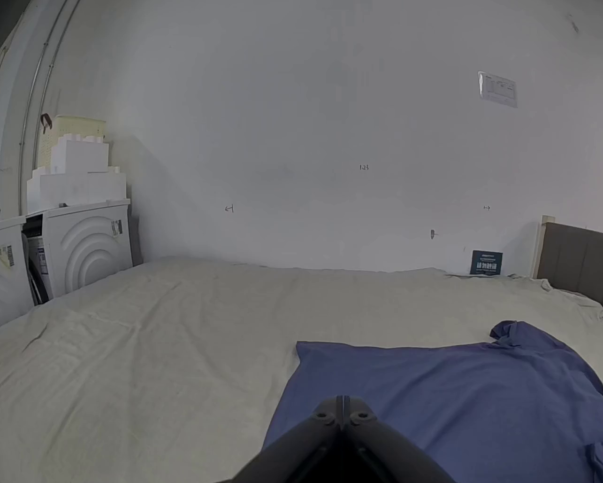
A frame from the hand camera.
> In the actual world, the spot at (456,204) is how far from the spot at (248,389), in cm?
The distance is about 115.4 centimetres.
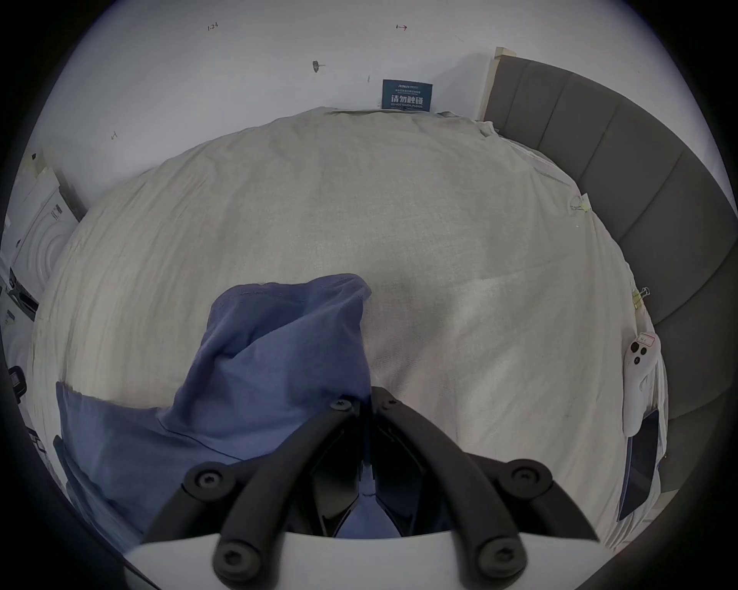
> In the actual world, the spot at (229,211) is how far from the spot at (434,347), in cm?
The distance is about 29.8 centimetres.
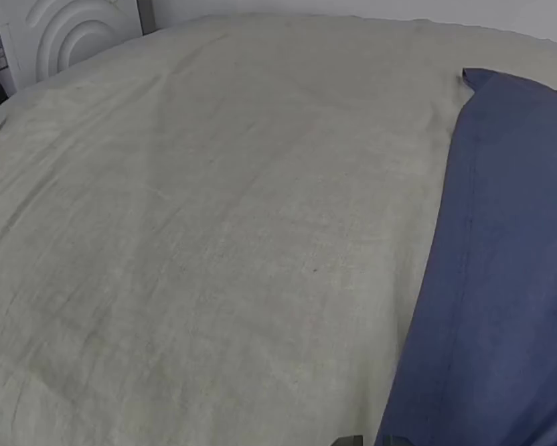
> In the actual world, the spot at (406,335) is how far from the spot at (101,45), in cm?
The distance is about 132.8 centimetres.
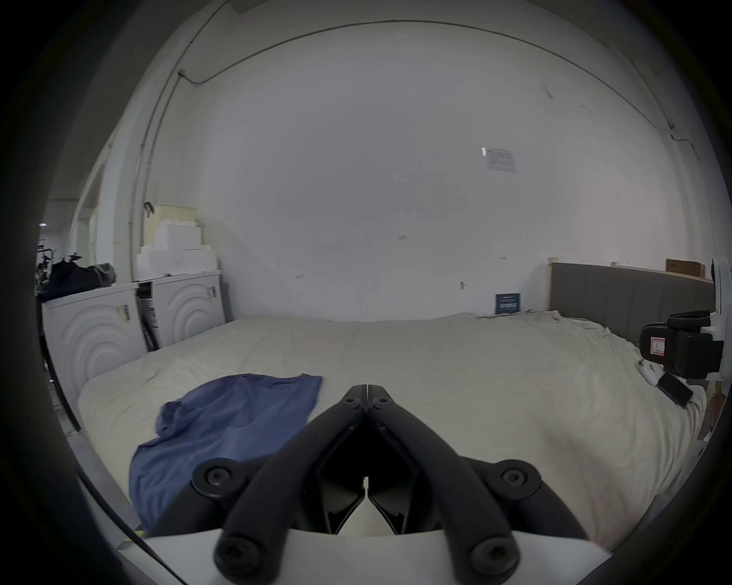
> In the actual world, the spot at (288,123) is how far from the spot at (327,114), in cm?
The distance is about 29.4 centimetres.
